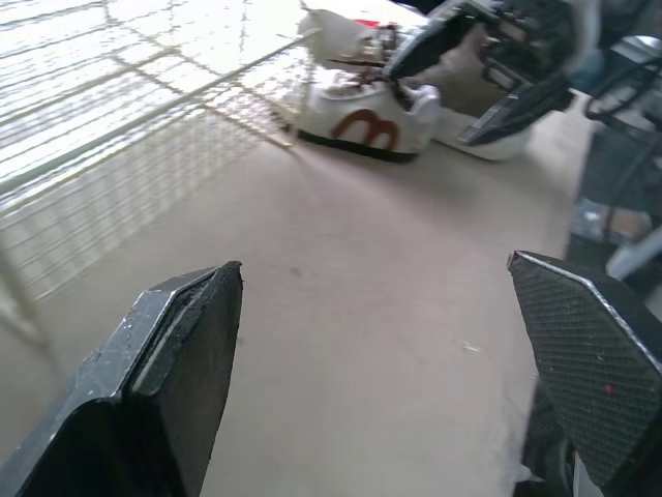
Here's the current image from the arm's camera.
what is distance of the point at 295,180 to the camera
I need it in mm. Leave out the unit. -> 336
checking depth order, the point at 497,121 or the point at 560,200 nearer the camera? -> point at 497,121
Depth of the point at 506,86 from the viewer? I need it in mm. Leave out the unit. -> 320
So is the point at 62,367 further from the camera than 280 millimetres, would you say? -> No.
